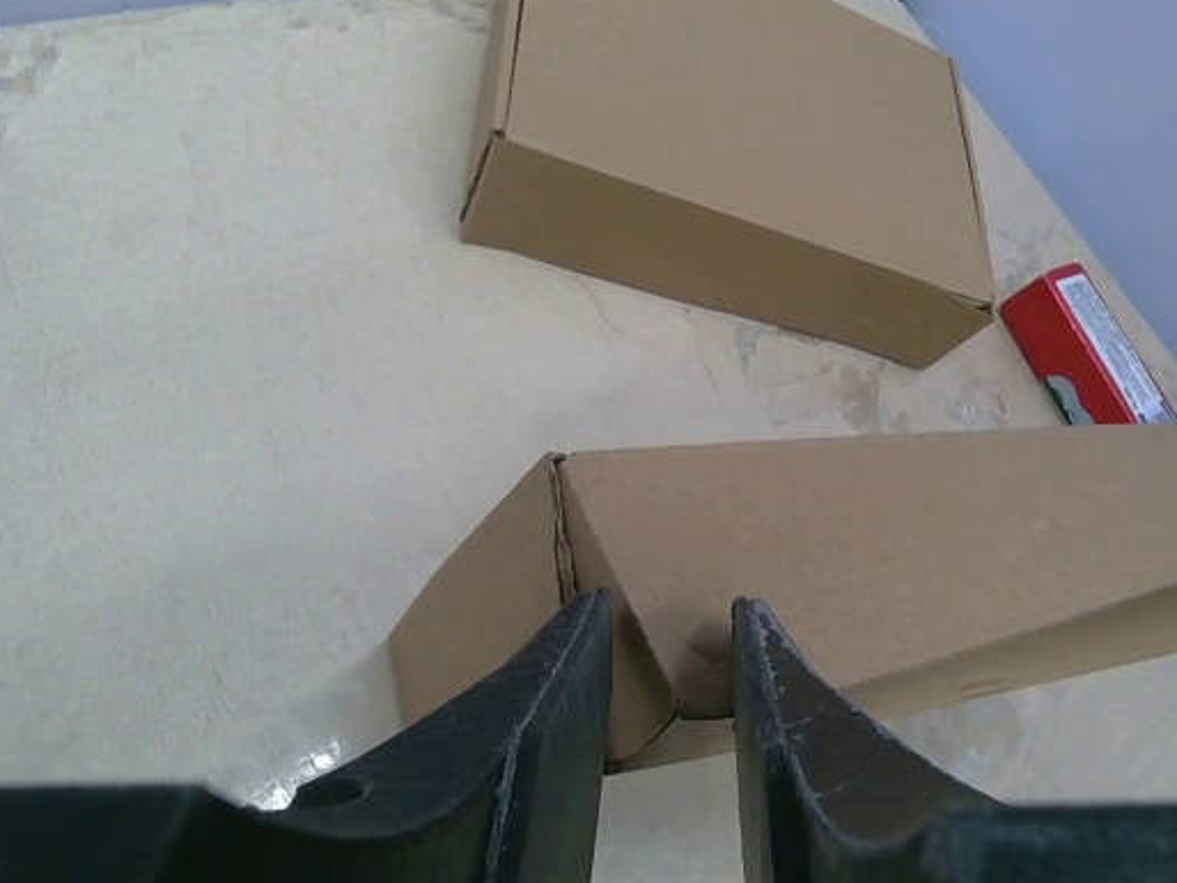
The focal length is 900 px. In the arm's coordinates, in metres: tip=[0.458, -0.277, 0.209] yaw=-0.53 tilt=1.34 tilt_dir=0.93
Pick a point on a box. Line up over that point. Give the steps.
Box: pixel (700, 134)
Where the gripper would land: (669, 616)
Error right in the image ≈ 0.065 m
Error up in the image ≈ 0.275 m
Image right, in the arm's axes = (cos(yaw), sin(yaw)) = (cos(-0.53), sin(-0.53)) = (0.863, -0.506)
Image up, in the arm's axes = (-sin(yaw), cos(yaw)) = (0.506, 0.863)
Move = error right · image right + error up · image up = 0.065 · (0.863, -0.506) + 0.275 · (0.506, 0.863) = (0.195, 0.204) m
Goal = tip + move = (0.458, -0.277) + (0.195, 0.204) = (0.653, -0.073) m
Length of the move = √(0.195² + 0.204²) = 0.282 m
Lined up to begin with (within 0.02 m)? 0.282 ≥ 0.02, so no
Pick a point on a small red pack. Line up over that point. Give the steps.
Small red pack: pixel (1074, 345)
Where the gripper would land: (669, 616)
Error right in the image ≈ 0.321 m
Error up in the image ≈ 0.255 m
Image right, in the arm's axes = (cos(yaw), sin(yaw)) = (cos(-0.53), sin(-0.53)) = (0.863, -0.506)
Image up, in the arm's axes = (-sin(yaw), cos(yaw)) = (0.506, 0.863)
Move = error right · image right + error up · image up = 0.321 · (0.863, -0.506) + 0.255 · (0.506, 0.863) = (0.406, 0.058) m
Goal = tip + move = (0.458, -0.277) + (0.406, 0.058) = (0.864, -0.219) m
Length of the move = √(0.406² + 0.058²) = 0.410 m
Lined up to begin with (within 0.02 m)? 0.410 ≥ 0.02, so no
